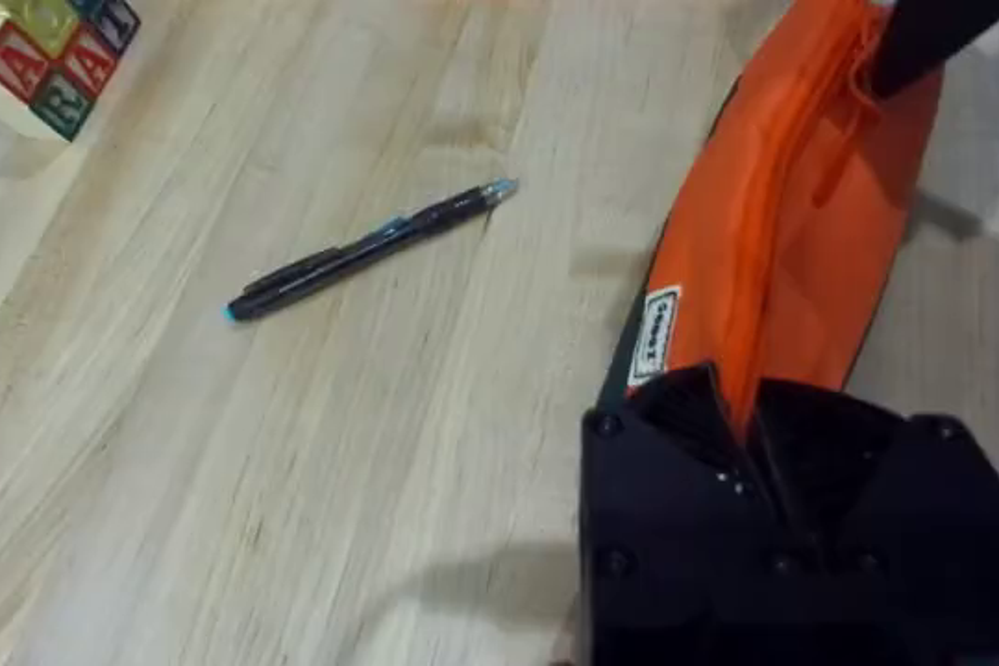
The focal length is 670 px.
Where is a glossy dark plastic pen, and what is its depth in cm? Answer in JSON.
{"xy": [326, 267], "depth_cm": 31.2}
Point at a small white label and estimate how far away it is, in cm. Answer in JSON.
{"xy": [659, 311], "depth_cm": 22.9}
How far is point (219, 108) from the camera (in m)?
0.369
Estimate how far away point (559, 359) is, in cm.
29.0
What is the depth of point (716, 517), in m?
0.120
